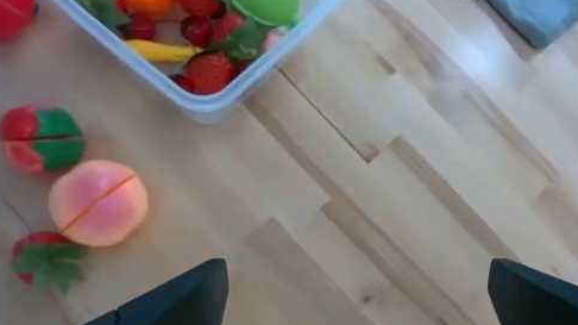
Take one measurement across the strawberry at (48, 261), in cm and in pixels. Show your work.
Physical size ≈ 3.1 cm
Edge pixels: (39, 286), (59, 234)
Size in pixels = √((59 − 39)² + (286 − 234)²) = 56 px
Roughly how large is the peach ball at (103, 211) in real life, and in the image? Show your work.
Physical size ≈ 5.1 cm
Edge pixels: (74, 167), (123, 240)
Size in pixels = √((123 − 74)² + (240 − 167)²) = 88 px
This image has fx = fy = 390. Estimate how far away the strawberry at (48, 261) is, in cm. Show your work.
Distance = focal length × physical size / size in pixels = 390 × 3.1 / 56 = 21.6 cm
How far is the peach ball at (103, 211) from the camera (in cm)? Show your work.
Distance = focal length × physical size / size in pixels = 390 × 5.1 / 88 = 22.6 cm
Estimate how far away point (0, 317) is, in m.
0.23
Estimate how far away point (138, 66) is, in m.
0.22
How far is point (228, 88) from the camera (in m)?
0.23
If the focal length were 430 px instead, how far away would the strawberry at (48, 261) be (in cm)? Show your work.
Distance = focal length × physical size / size in pixels = 430 × 3.1 / 56 = 23.8 cm
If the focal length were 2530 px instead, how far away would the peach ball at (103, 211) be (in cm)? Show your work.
Distance = focal length × physical size / size in pixels = 2530 × 5.1 / 88 = 146.6 cm
